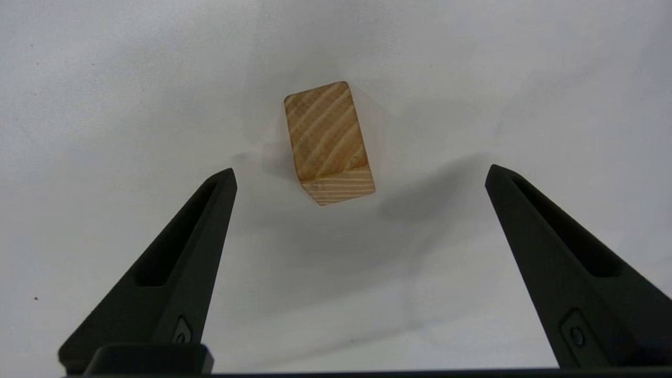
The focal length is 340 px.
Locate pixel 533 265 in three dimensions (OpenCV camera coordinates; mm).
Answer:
(54, 20, 94)

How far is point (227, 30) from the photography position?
115 millimetres

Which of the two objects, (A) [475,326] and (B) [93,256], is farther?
(A) [475,326]

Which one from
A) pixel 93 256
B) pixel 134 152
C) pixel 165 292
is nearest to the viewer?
pixel 165 292

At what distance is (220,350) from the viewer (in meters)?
0.191

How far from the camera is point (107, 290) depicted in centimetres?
16.8

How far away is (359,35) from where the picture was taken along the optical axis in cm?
11.7

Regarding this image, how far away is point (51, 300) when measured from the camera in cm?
17.0

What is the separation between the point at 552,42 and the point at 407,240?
0.095 m

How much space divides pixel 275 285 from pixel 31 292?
0.398ft

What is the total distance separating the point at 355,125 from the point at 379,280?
86mm

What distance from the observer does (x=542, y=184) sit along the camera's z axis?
146 mm

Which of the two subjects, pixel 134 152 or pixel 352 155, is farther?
pixel 134 152

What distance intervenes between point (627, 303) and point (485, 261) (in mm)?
99

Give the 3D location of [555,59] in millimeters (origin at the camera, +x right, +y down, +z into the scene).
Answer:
(78, -49, 122)

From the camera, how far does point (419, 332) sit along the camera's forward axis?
18.8 centimetres

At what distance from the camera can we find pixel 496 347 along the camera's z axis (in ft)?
0.642

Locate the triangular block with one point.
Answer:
(328,142)
